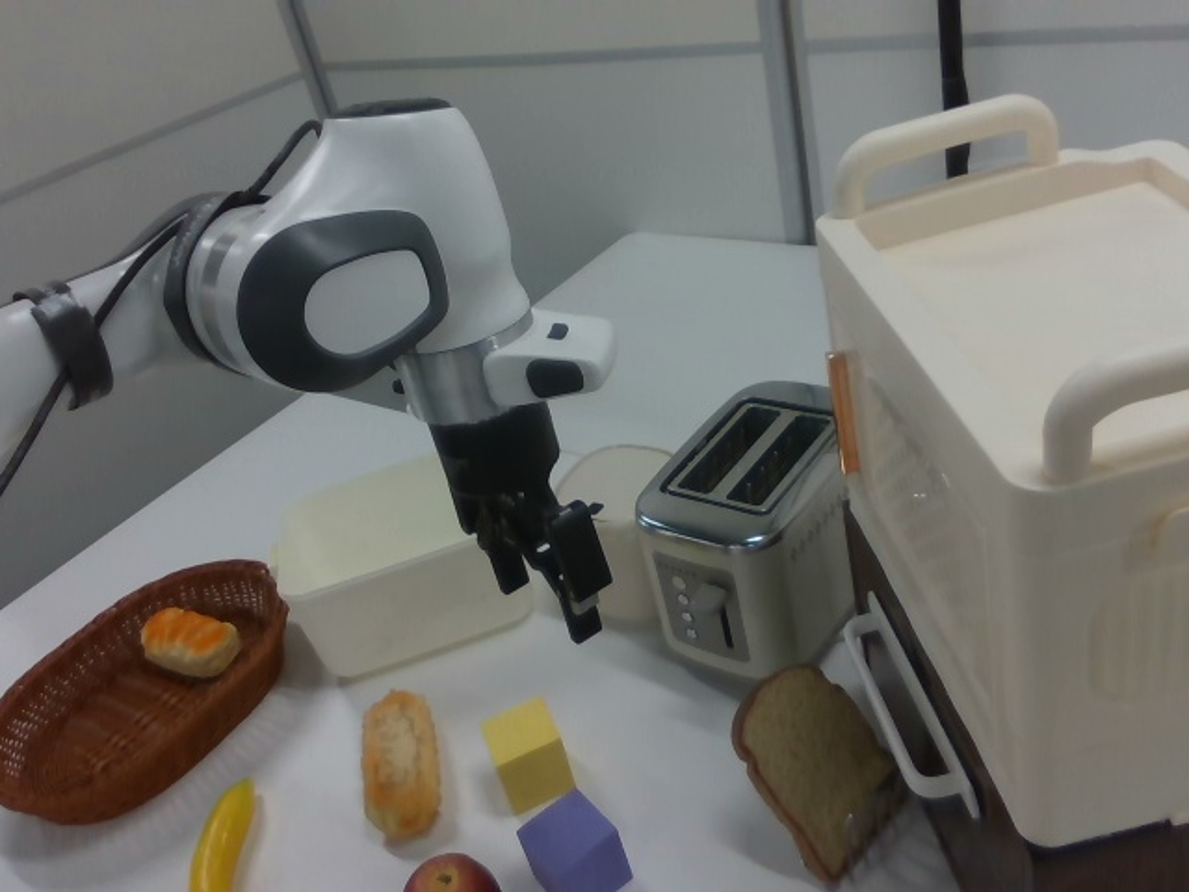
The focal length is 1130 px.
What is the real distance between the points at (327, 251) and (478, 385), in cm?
12.7
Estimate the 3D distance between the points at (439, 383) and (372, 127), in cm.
14.7
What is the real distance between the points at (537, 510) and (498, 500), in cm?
3.9
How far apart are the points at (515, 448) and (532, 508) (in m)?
0.041
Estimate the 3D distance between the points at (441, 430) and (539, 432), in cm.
6.0
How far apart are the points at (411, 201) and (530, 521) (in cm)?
21.2
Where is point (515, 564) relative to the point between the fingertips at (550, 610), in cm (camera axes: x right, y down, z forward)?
-2.6, -2.9, 2.8
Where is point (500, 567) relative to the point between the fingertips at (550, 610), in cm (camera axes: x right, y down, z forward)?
-3.6, -2.7, 2.1
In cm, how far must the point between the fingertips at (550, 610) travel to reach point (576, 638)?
5.1
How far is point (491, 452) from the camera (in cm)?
67.5
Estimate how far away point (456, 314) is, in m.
0.631
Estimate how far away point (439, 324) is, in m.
0.628
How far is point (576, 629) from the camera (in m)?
0.725
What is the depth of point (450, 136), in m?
0.604
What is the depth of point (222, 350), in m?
0.600
